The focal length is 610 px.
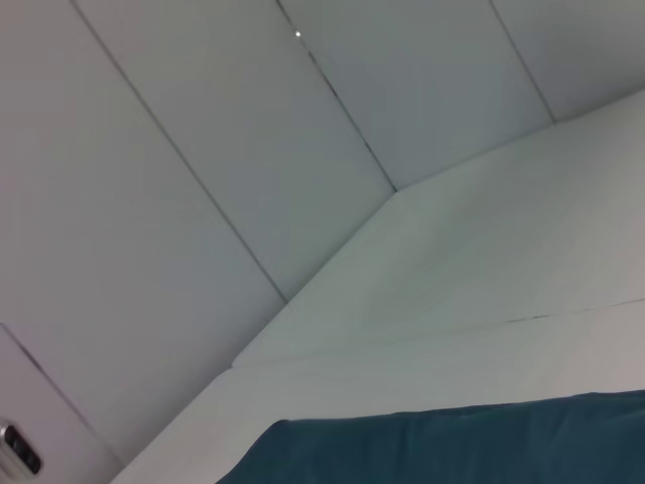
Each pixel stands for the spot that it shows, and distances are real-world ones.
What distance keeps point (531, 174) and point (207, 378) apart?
63.6 cm

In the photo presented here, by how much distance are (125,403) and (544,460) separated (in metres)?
0.763

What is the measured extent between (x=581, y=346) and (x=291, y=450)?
0.983 ft

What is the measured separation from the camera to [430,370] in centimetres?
59.9

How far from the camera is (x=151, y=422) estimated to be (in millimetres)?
1002

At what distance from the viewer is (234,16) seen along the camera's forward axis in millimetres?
1214

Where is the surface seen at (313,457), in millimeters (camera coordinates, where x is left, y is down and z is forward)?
(14, 201, 581)

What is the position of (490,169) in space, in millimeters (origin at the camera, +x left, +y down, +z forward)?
(-284, -132, 1077)

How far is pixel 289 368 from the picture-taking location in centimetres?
85.0

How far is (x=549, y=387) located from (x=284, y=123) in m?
0.896

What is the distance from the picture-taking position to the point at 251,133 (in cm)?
120.3

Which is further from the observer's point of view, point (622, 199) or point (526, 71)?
point (526, 71)

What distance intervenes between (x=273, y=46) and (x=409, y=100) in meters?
0.301

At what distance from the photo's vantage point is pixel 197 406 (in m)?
0.968

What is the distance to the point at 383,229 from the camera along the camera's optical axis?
3.859ft

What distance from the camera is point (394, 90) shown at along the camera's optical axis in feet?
4.013

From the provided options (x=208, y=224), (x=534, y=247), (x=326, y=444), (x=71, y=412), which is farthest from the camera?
(x=208, y=224)

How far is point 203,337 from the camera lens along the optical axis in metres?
1.082

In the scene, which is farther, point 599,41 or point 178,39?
point 178,39

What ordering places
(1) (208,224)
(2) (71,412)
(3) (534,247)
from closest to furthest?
(3) (534,247), (2) (71,412), (1) (208,224)

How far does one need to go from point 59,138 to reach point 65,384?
1.294 ft

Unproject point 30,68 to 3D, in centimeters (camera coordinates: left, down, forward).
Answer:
(48.2, -28.6, 99.9)

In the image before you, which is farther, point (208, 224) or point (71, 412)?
point (208, 224)
